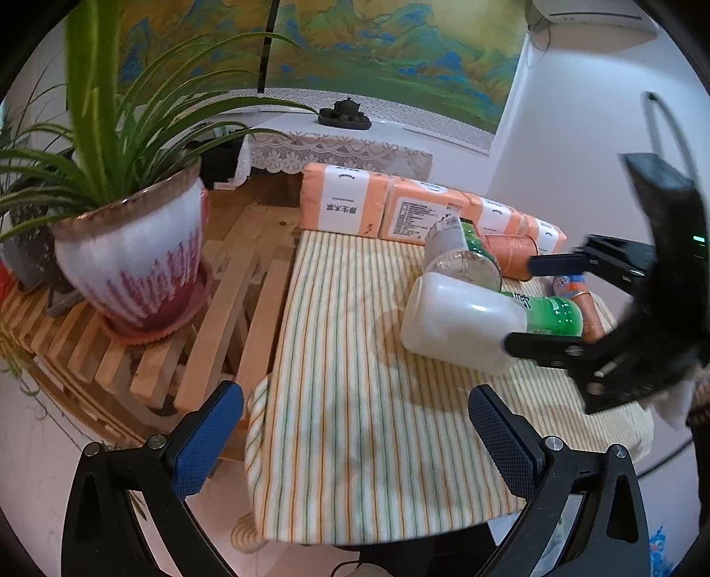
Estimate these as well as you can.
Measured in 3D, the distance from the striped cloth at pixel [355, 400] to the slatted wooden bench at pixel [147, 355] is 207 mm.
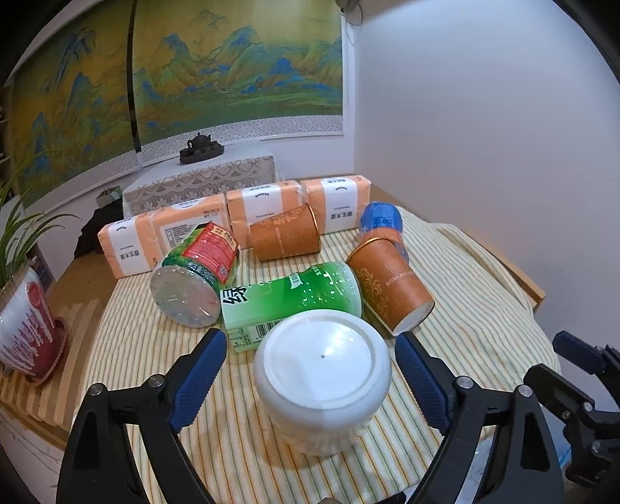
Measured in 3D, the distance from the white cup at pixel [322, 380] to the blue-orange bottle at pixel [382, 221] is 237 mm.
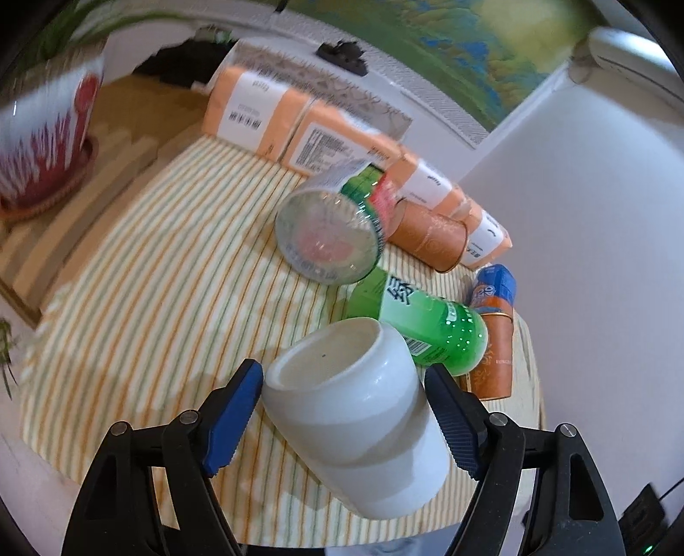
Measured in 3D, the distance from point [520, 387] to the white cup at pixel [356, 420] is 369 mm.
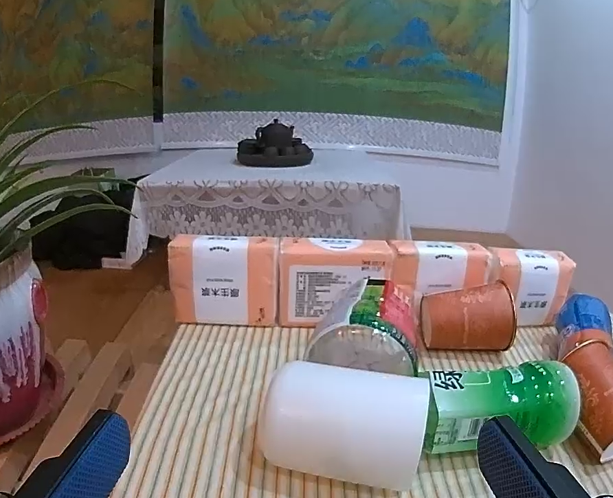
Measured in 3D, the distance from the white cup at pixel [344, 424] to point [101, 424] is 160 mm.
